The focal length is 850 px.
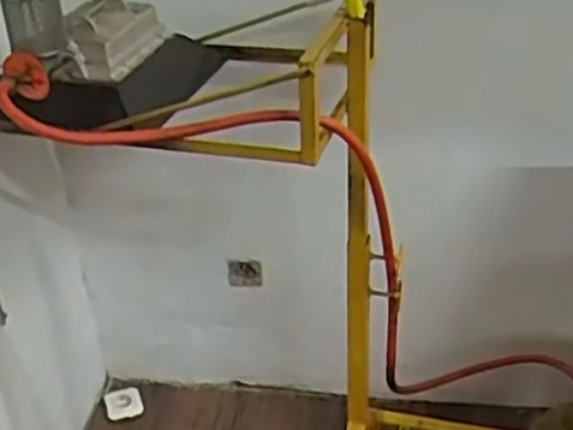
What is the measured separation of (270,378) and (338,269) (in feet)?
1.50

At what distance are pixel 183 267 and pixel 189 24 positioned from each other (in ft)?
1.99

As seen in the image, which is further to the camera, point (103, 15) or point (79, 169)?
point (79, 169)

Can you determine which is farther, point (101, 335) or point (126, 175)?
point (101, 335)

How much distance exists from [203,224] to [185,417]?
1.817ft

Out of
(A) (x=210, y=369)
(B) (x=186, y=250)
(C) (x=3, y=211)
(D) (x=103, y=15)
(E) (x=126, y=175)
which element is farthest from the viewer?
(A) (x=210, y=369)

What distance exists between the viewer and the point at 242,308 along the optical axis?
199.9cm

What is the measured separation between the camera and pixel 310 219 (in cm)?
171.8

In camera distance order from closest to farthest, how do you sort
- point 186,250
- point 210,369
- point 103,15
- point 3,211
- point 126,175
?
point 103,15
point 3,211
point 126,175
point 186,250
point 210,369

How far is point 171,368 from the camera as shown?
2145mm

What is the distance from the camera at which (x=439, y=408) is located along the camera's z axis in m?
1.97

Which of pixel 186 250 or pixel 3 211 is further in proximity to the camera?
pixel 186 250

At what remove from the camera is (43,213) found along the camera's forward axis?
1705 mm

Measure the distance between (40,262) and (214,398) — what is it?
2.004 ft

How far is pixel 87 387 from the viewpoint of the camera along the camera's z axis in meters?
1.95

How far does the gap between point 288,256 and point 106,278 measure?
0.43 m

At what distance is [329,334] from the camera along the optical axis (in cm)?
201.9

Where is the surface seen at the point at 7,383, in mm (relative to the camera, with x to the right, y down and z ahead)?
(-523, 317, 1601)

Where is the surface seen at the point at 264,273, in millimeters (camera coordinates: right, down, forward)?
(-48, 130, 1901)

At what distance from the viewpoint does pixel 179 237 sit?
1845 millimetres

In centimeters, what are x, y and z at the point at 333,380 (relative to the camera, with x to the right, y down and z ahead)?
(11.8, 41.5, 213.7)

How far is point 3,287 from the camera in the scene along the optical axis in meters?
1.55

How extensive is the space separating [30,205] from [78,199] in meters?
0.12
